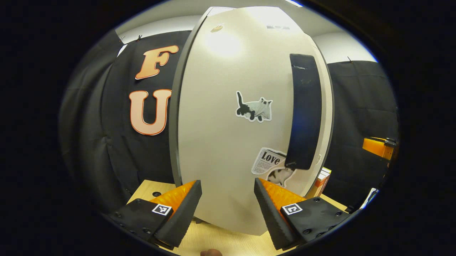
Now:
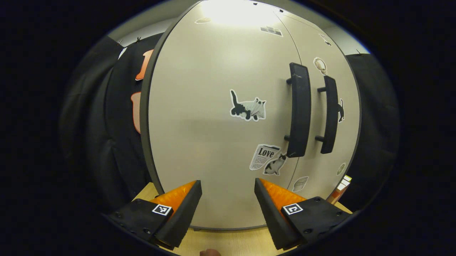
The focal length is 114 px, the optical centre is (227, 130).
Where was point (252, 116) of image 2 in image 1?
[256, 116]
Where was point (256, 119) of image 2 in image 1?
[261, 120]
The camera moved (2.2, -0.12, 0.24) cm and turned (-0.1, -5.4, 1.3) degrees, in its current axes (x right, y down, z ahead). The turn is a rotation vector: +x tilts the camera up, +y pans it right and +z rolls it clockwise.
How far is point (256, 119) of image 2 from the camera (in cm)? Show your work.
In image 1: (261, 120)
Lens distortion: small
Corrected for the turn = (261, 120) rotated by (0.1, 5.4, -1.3) degrees = (273, 119)
Disparity in x = 273 - 256 = 17 px
Pixels from centre = 273 - 227 = 46 px
Depth = (focal length * move right - pixels from centre * move ahead) / disparity = (114 * 2.2 - 46 * 0.24) / 17 = (250.8 - 11.04) / 17 = 239.76 / 17 = 14.1 cm
